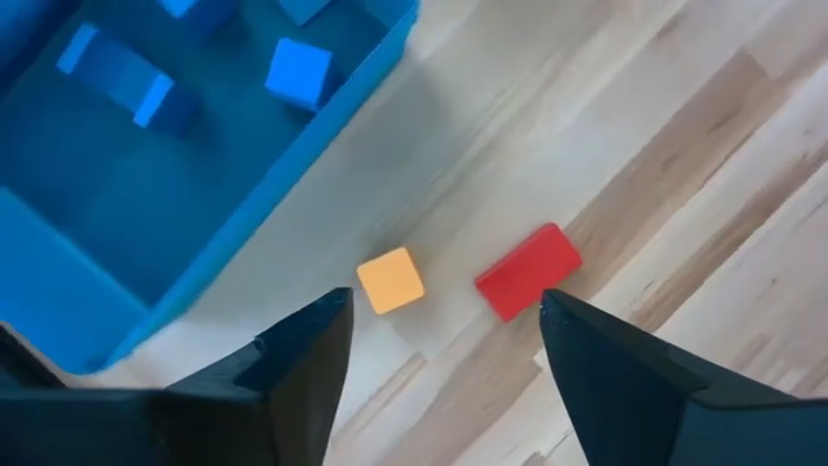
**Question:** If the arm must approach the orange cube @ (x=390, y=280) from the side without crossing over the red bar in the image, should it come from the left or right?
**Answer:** left

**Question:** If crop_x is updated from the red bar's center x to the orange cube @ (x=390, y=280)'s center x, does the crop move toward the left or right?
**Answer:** left

